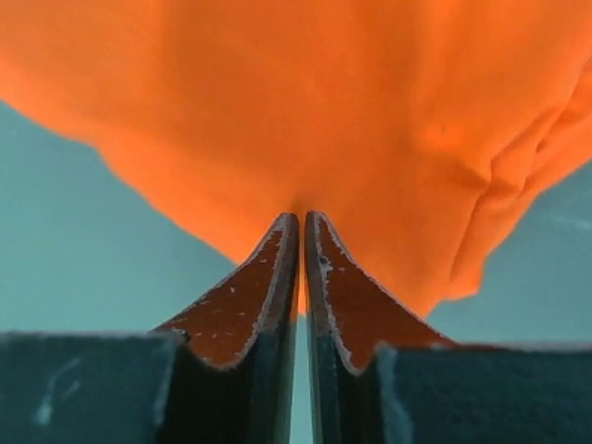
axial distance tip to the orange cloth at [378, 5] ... 1.8 inches
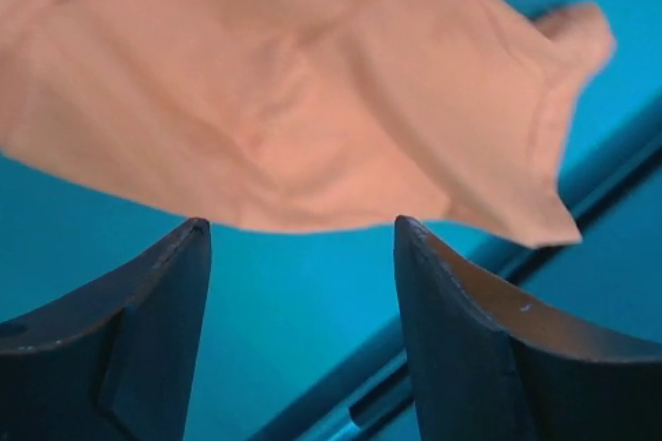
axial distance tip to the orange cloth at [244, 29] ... 5.2 inches
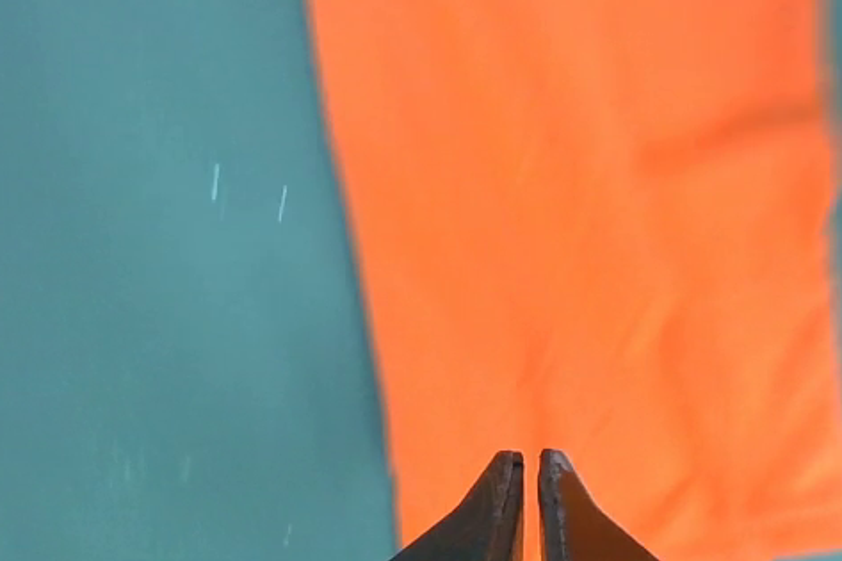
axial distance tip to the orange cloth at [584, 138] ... 5.1 inches
